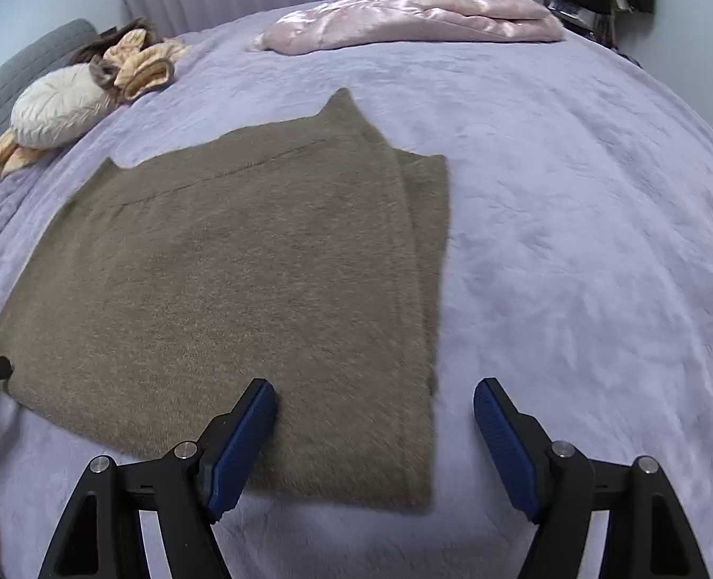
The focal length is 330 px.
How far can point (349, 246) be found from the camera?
177 mm

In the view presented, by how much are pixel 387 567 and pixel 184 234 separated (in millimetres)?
237

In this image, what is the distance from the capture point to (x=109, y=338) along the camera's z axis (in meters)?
0.17

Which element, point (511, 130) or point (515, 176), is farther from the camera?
point (511, 130)

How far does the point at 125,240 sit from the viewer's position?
0.752 feet

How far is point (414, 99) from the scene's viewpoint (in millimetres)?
275

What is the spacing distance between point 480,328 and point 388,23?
0.52m

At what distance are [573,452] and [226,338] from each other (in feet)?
0.51

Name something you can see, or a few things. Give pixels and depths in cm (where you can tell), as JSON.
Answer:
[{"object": "glossy pink jacket", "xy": [412, 14]}, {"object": "cream cushion", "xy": [58, 107]}, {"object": "olive-brown fuzzy garment", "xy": [233, 282], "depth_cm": 17.9}, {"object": "lavender blanket", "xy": [593, 255], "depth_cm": 16.1}]

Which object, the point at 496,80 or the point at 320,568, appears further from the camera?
the point at 496,80

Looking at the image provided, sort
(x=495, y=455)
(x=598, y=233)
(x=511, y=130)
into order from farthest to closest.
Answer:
1. (x=511, y=130)
2. (x=598, y=233)
3. (x=495, y=455)

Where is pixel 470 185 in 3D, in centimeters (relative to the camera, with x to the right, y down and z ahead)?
(7.5, -6.9, 19.9)

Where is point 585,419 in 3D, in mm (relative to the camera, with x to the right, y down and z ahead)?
(103, 58, 112)

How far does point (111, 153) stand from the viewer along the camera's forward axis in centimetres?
36.5

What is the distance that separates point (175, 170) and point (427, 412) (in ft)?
1.01

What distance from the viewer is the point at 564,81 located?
0.948 ft

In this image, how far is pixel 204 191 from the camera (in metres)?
0.24

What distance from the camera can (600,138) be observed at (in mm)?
222
